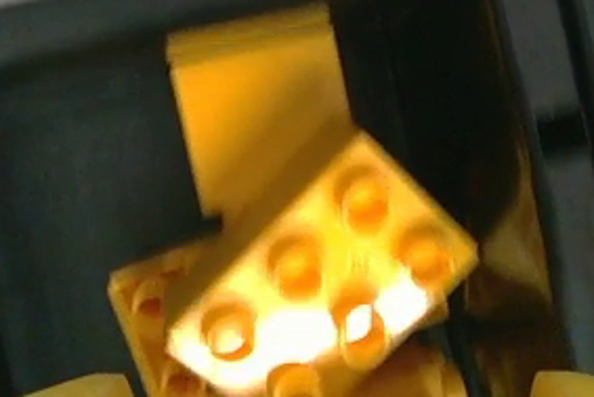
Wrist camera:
Operator: Suppose the yellow brick at (179, 395) gets flicked horizontally so it crosses the whole picture before leaving. Does it go left or right?
Robot: right
Operator: If you reflected this image in a mirror held along its side edge, would the reflection show the yellow lego at (338, 263) to the left or right of the yellow brick at (179, 395)?
Robot: left
